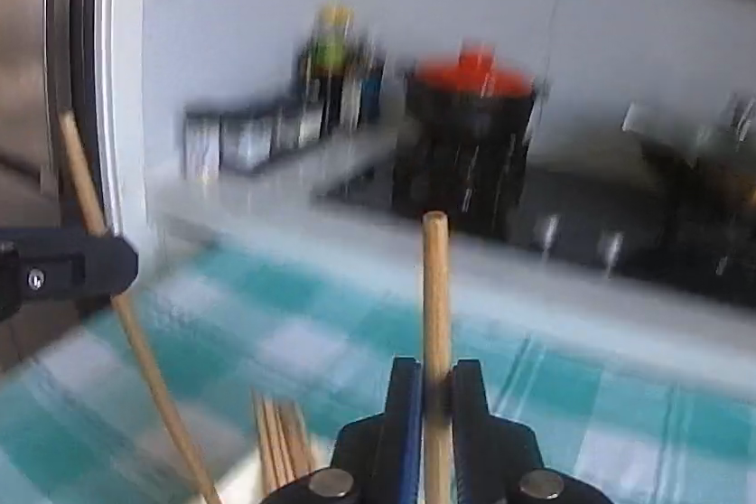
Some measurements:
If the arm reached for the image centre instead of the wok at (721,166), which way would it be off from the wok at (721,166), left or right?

left

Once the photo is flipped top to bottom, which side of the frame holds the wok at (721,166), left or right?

right

